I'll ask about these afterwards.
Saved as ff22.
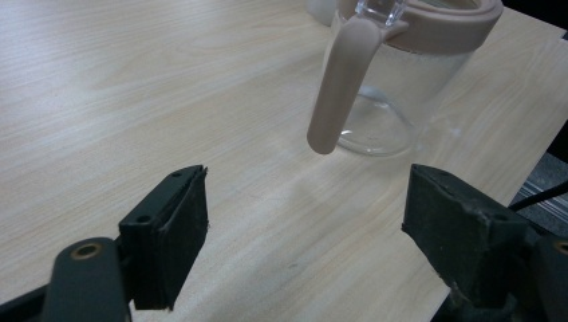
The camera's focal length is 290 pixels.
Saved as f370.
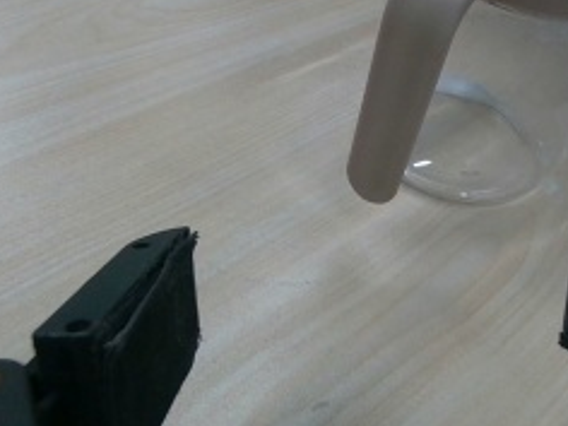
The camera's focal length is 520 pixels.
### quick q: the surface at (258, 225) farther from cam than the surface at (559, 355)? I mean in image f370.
Yes.

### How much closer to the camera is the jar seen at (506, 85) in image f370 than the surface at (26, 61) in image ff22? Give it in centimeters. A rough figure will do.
6 centimeters.

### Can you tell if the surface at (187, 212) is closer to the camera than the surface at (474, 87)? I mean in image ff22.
Yes.

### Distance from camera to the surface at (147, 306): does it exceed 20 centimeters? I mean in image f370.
No.

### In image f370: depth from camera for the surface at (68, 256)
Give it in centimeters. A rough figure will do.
About 17 centimeters.

